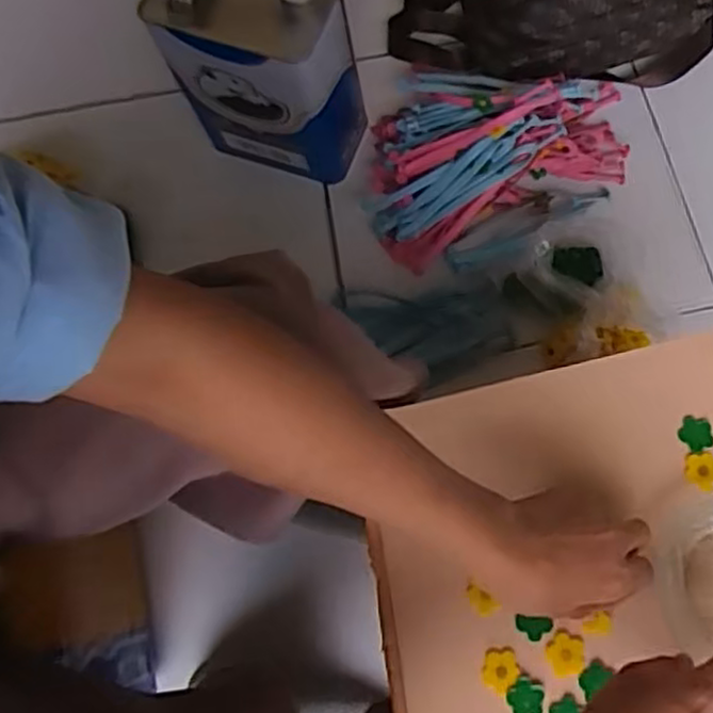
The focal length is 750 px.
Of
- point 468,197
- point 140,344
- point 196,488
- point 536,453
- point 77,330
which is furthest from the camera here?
point 468,197

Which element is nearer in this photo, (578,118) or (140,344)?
(140,344)

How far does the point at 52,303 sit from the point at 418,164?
564mm

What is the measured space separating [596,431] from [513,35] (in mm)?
463

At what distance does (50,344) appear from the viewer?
27.1 centimetres

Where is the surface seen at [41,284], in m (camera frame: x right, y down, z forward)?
(-0.104, -0.027, 0.265)

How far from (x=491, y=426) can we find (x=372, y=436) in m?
0.193

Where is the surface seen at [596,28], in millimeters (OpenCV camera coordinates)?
(255, -349, 731)

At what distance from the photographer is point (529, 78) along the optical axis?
786 mm

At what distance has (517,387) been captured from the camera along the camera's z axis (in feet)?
1.756

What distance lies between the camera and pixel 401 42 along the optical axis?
86.1 centimetres

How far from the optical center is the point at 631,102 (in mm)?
815

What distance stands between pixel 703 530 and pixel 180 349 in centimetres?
36.5

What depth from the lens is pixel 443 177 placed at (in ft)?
2.512

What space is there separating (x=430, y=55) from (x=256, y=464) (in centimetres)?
63.9

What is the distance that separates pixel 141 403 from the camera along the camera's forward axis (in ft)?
1.072

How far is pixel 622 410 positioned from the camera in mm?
523

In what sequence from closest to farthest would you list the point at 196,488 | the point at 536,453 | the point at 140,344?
the point at 140,344 → the point at 196,488 → the point at 536,453

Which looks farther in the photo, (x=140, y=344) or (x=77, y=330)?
(x=140, y=344)

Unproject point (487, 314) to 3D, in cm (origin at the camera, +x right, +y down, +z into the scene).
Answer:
(13.9, -4.7, 77.5)

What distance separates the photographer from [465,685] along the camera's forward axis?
1.620ft

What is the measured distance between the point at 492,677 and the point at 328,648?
258 mm

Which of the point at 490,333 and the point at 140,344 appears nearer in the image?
the point at 140,344
